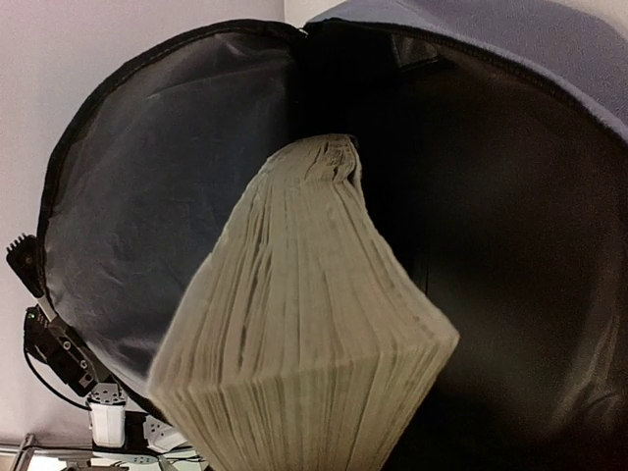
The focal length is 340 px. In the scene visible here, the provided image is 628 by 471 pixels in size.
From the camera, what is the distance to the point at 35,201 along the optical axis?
0.497 metres

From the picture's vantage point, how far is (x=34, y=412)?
22.10 inches

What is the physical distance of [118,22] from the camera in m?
0.481

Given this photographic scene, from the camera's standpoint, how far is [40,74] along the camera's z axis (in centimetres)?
45.0

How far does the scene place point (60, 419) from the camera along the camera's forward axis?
1.929ft

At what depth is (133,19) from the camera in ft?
1.604

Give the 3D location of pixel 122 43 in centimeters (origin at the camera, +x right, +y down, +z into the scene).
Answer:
(-34.3, -35.7, 49.4)

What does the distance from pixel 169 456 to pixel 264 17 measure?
0.867 meters

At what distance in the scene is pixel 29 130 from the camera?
1.531 ft

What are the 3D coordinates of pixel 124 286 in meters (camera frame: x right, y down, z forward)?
(-0.104, 0.028, 0.172)

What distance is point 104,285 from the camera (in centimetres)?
17.2

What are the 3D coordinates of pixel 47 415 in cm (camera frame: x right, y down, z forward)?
(-63.4, 43.9, 57.5)

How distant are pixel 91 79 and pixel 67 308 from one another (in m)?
0.521

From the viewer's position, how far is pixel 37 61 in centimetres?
44.1

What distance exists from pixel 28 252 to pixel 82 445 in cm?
25.8
